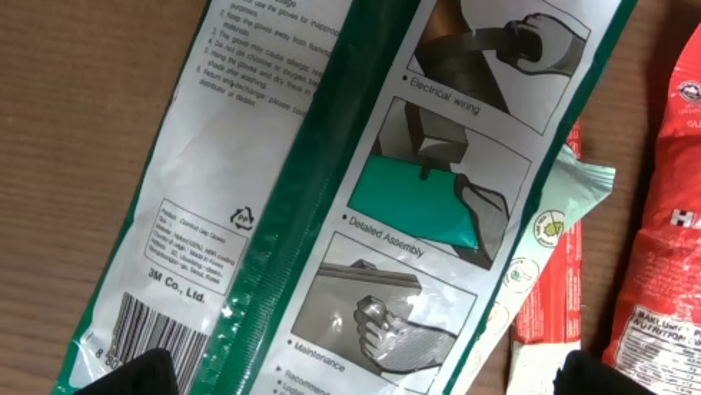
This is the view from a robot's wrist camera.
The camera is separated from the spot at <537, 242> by 15.5 cm.
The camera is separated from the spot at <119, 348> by 17.0 cm.
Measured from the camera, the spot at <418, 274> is 14.8 cm away.
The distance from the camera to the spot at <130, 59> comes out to 17.4 cm.
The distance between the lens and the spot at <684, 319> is 16.1 cm.
